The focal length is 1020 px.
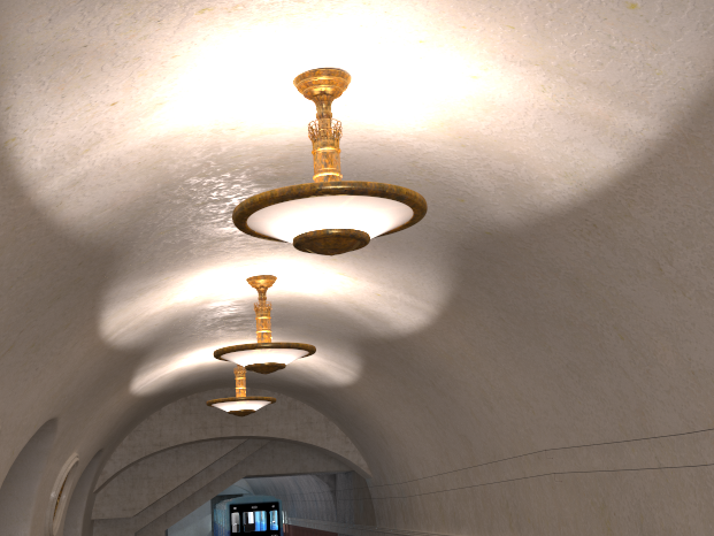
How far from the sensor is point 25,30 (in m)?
3.90

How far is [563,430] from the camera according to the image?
30.5 feet

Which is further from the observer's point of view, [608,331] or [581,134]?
[608,331]

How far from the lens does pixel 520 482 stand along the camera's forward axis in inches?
433

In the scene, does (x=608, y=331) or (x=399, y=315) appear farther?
(x=399, y=315)

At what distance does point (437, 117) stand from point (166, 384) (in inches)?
437

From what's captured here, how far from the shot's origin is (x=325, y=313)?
1163 centimetres

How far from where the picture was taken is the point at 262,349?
9.50m

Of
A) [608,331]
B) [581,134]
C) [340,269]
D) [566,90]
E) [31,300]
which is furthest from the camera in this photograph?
[340,269]

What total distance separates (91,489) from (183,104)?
14.0m

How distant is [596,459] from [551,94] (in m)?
4.49

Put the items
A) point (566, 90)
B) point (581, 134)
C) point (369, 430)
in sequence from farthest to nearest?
point (369, 430) > point (581, 134) > point (566, 90)

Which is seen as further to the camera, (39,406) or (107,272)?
(39,406)

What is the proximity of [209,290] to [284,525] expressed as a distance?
3145 cm

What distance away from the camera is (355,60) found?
5258 mm

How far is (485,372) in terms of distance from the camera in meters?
10.3

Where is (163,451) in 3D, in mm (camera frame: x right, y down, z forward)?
(-3749, 3558, 19563)

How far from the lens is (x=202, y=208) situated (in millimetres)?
7357

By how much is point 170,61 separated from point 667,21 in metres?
2.23

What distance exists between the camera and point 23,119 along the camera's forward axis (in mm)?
4557

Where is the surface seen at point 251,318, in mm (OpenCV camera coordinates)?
(-1273, 603, 12216)

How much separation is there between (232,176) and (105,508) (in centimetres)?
1409

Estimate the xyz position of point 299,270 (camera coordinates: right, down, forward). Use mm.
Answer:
(-556, 30, 9836)
